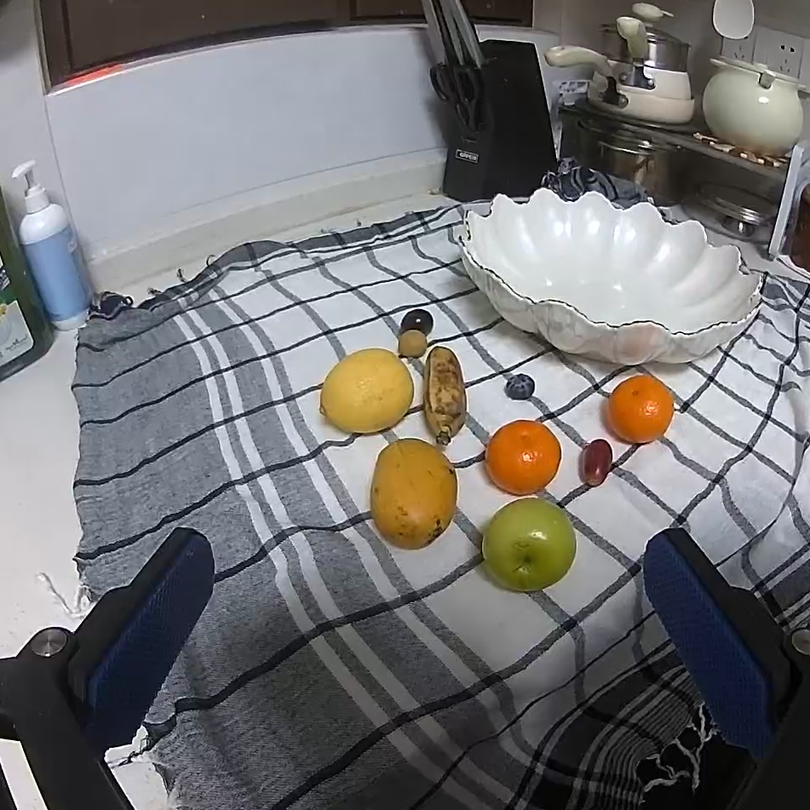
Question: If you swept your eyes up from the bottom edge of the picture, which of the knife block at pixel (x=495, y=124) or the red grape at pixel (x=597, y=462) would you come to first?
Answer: The red grape

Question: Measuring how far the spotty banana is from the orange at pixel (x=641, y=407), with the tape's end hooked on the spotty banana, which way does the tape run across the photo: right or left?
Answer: Right

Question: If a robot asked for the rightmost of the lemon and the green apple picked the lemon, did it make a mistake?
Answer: Yes

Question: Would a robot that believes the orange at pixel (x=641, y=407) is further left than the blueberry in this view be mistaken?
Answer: Yes

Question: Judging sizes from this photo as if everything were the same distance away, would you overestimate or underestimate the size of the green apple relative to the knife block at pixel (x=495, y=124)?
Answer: Overestimate

